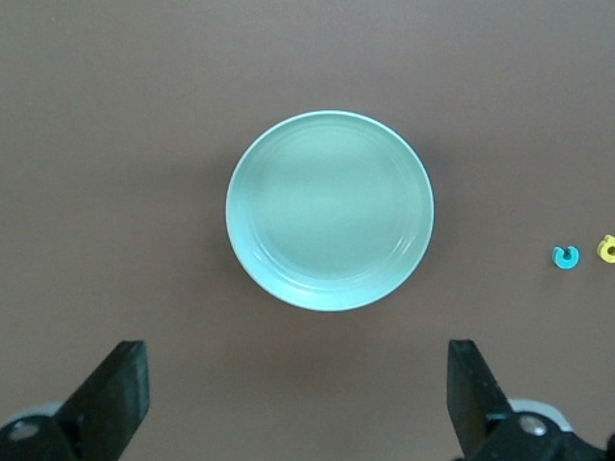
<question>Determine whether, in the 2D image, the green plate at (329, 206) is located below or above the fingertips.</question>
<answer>above</answer>
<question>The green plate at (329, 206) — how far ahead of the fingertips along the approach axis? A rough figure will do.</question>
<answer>34 centimetres</answer>
